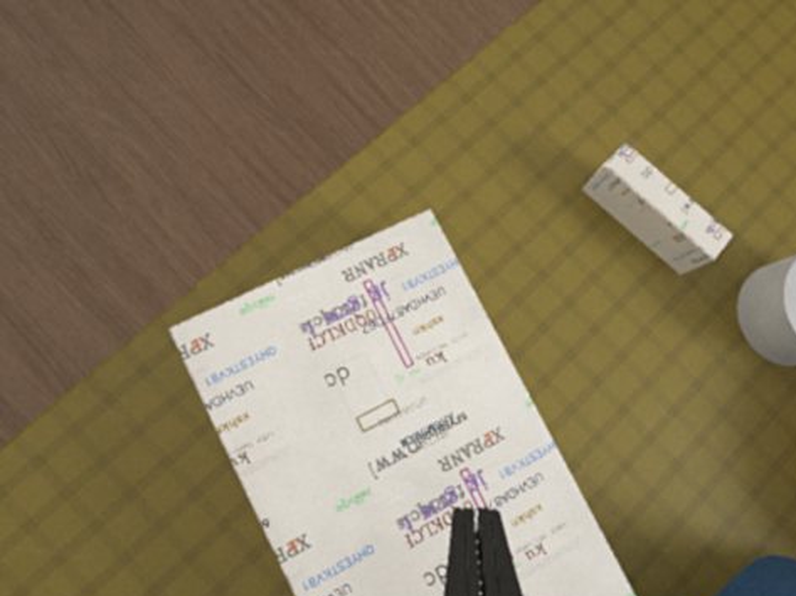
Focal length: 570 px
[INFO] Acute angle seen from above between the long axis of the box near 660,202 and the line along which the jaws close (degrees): 40 degrees
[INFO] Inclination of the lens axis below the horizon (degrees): 78 degrees
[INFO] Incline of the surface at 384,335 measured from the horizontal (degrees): 0 degrees
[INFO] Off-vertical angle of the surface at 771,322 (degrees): 0 degrees
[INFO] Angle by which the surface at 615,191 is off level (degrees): 90 degrees
